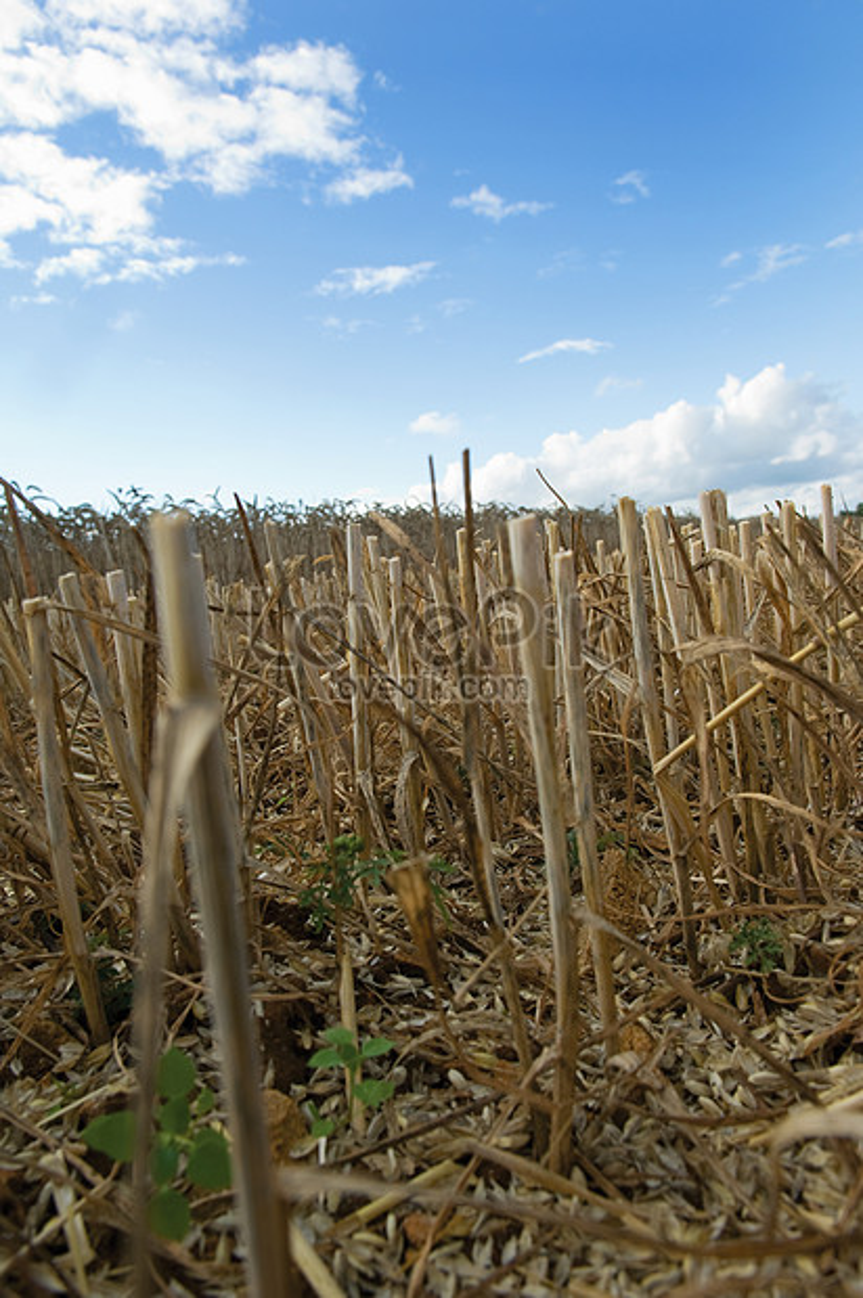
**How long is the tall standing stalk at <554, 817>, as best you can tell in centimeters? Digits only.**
17.9

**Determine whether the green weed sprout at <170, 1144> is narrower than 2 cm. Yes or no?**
no

